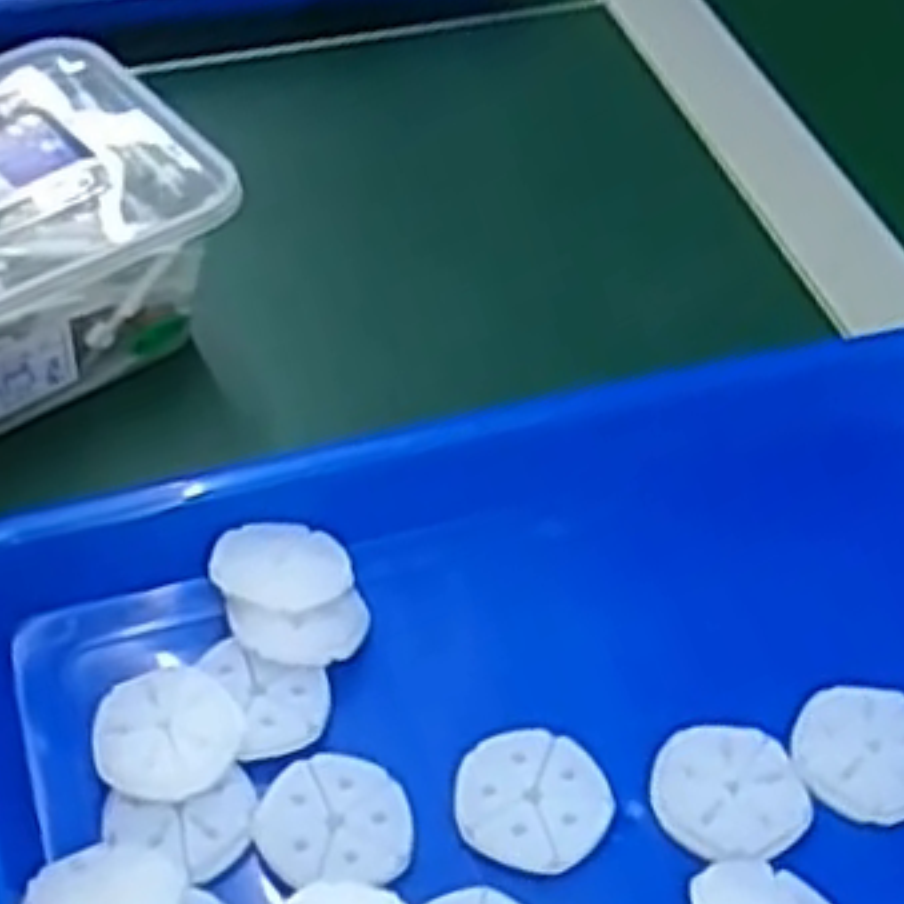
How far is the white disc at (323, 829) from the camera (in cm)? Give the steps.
Edge pixels: (252, 822), (413, 822)
Actual size ≈ 4.0 cm
Size in pixels = 413 − 252 = 161 px
Focal length ≈ 1500 px
Depth = focal length × actual size ÷ size in pixels = 1500 × 4.0 ÷ 161 = 37.3 cm
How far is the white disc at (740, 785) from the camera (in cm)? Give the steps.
Edge pixels: (648, 794), (810, 794)
Actual size ≈ 4.1 cm
Size in pixels = 810 − 648 = 162 px
Depth = focal length × actual size ÷ size in pixels = 1500 × 4.1 ÷ 162 = 38.0 cm
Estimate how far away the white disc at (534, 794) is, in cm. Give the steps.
Edge pixels: (453, 802), (615, 802)
Actual size ≈ 4.1 cm
Size in pixels = 615 − 453 = 162 px
Depth = focal length × actual size ÷ size in pixels = 1500 × 4.1 ÷ 162 = 38.0 cm
